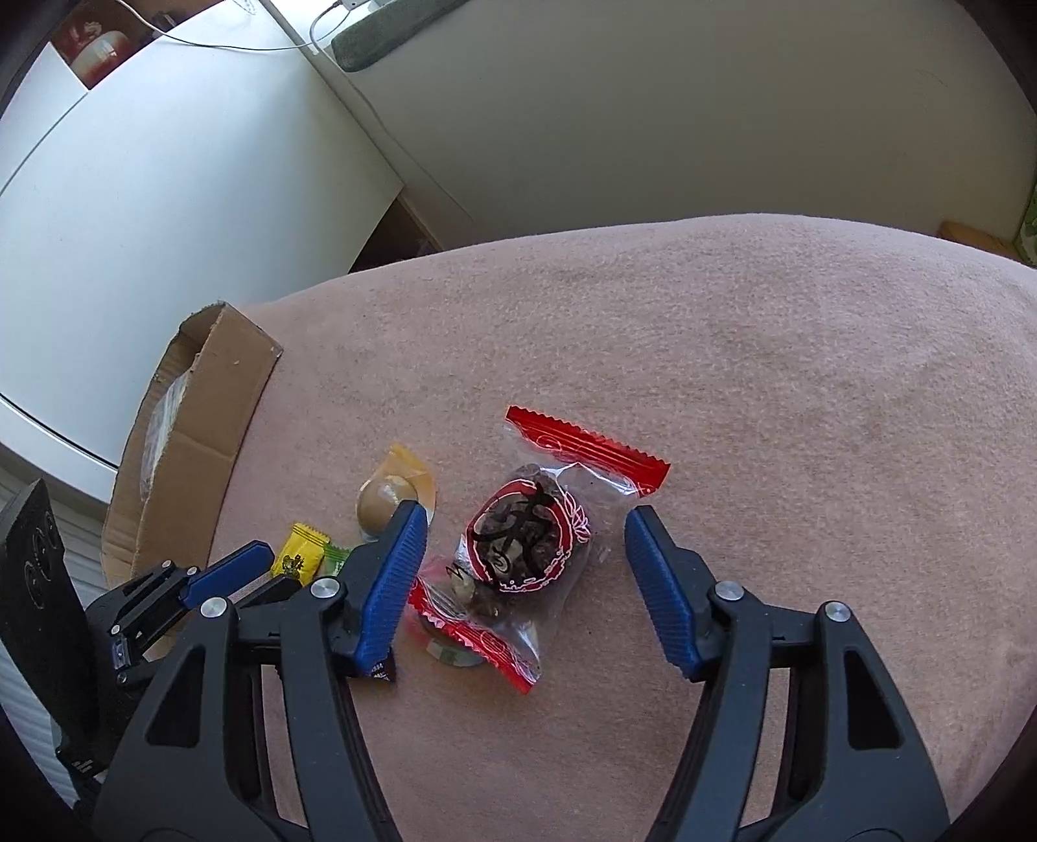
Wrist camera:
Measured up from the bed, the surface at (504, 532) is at 3 cm.
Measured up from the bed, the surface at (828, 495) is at 0 cm.
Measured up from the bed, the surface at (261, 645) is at 9 cm.
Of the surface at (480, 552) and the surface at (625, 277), the surface at (625, 277) is lower.
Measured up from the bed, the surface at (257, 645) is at 9 cm.
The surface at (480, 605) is 2 cm above the bed.
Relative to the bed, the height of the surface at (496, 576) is 3 cm.
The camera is 13 cm above the bed.
